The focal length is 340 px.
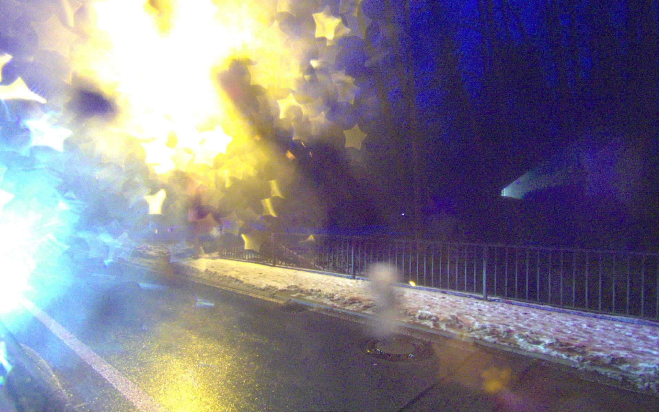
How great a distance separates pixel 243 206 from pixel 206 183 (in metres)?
69.6

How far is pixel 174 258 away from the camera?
11.7 m

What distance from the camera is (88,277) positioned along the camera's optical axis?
321 inches

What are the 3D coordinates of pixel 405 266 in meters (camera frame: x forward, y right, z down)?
(15.70, 3.71, 2.74)

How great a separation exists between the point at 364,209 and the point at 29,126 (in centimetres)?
4457

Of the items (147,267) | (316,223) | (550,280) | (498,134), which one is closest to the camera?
(147,267)

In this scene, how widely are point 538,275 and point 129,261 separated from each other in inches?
813

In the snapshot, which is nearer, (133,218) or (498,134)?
(498,134)

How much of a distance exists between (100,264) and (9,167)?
127 ft

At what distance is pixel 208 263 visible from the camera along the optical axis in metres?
10.3

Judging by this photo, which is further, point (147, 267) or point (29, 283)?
point (147, 267)

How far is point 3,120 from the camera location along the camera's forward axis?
4272cm

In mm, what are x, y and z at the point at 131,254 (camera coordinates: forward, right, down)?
(13133, -7375, 1867)

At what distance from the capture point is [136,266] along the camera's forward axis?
33.3 ft

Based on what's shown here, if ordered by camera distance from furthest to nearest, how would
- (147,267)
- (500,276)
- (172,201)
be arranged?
(172,201) → (500,276) → (147,267)

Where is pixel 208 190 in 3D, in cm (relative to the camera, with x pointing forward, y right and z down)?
(1195, -404, -48)

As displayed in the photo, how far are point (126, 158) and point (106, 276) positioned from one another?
7440 centimetres

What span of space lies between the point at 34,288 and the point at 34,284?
0.52 meters

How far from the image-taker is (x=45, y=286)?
23.3 feet

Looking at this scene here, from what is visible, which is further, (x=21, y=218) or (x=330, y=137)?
(x=21, y=218)

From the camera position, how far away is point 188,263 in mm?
10272

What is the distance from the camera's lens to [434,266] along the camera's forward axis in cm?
1531

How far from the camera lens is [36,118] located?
124 ft
